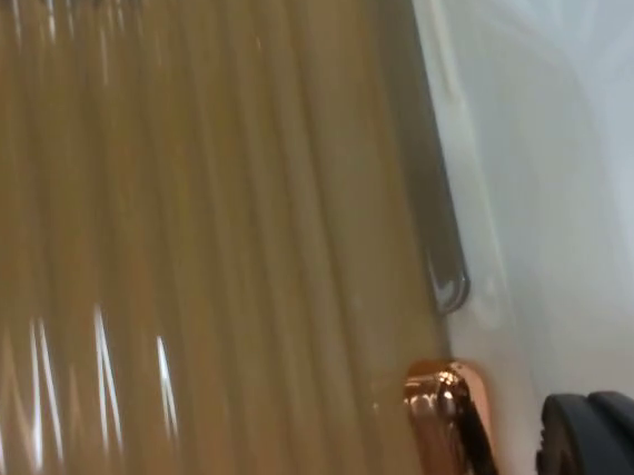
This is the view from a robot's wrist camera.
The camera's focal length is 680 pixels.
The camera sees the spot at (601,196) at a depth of 24.6cm.
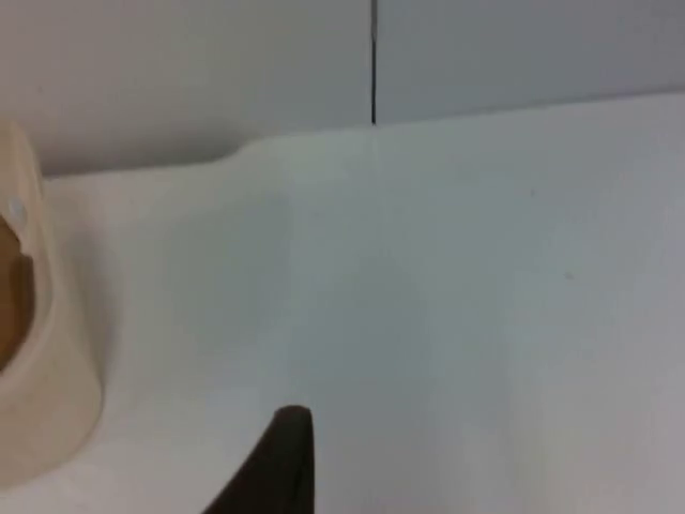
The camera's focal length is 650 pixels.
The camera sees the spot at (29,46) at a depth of 53.8cm.
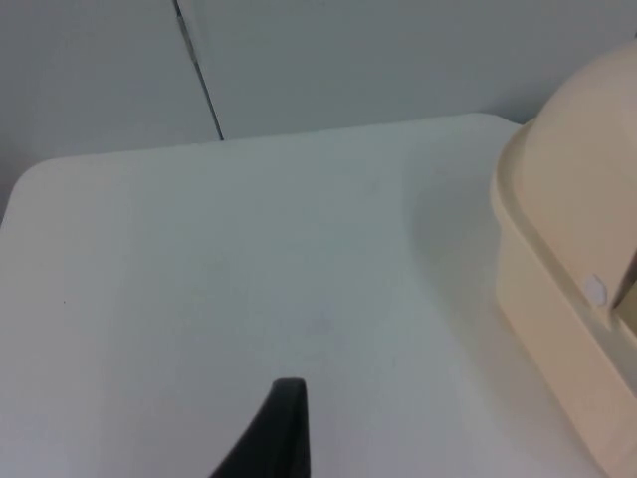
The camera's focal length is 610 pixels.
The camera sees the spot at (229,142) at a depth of 64.5cm.
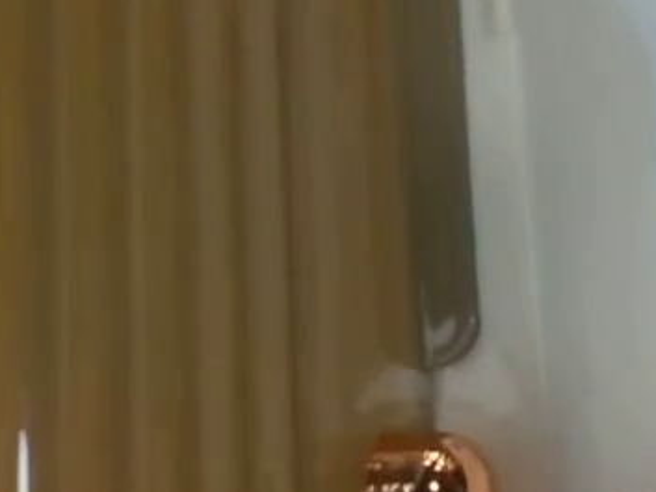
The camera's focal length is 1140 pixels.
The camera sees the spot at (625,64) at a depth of 28.0cm.
